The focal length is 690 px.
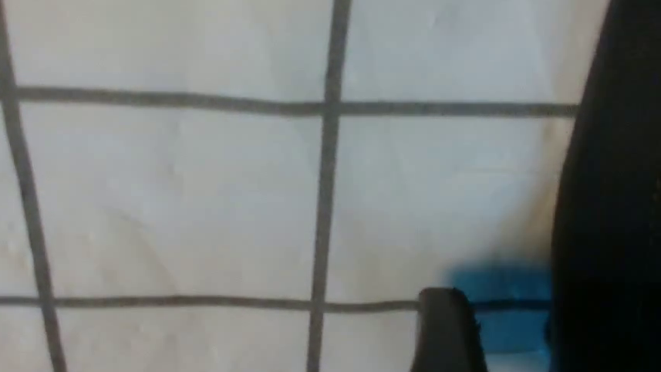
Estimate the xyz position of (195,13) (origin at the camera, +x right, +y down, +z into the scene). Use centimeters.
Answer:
(-1.9, -2.5, 10.0)

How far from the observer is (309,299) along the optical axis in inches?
5.10

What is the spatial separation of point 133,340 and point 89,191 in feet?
0.11

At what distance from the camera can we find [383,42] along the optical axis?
104 mm

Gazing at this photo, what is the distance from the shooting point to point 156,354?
135 mm

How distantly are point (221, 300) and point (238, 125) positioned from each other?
3.6cm

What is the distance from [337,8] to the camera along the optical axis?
0.331 ft

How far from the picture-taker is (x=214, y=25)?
10.1 centimetres

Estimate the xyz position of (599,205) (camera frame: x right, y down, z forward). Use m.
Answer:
(0.044, 0.003, 0.115)

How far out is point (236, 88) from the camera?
0.11m

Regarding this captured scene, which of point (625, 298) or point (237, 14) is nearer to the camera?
point (237, 14)

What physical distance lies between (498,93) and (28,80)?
2.83 inches

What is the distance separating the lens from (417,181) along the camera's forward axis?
11.7 centimetres

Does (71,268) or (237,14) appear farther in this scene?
(71,268)

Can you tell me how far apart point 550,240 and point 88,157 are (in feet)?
0.26

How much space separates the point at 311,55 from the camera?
104 millimetres

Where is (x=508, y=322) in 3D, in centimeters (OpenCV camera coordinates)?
(3.4, 2.6, 13.4)

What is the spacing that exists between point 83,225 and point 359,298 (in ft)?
0.17

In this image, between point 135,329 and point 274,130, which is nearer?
point 274,130

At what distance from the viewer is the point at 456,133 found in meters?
0.11

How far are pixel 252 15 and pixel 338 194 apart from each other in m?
0.03
